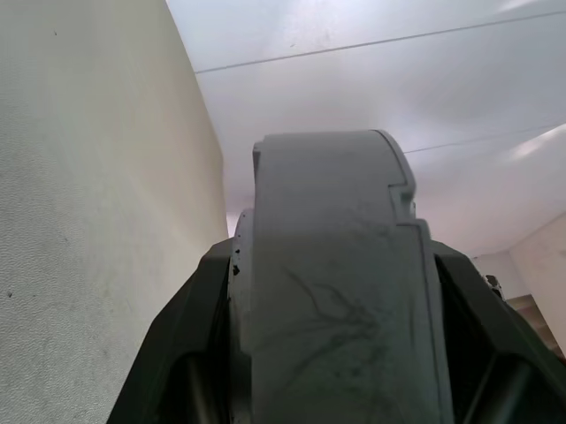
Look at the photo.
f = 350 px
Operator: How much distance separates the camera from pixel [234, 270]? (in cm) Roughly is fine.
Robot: 7 centimetres.
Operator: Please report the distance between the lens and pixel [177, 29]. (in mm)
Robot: 525 millimetres.
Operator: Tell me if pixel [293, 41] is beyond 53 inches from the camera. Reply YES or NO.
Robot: NO.
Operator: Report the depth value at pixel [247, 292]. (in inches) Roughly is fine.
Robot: 3 inches.
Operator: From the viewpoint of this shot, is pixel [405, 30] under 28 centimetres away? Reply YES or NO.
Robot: NO.
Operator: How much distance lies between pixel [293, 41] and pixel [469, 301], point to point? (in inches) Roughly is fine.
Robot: 23 inches.
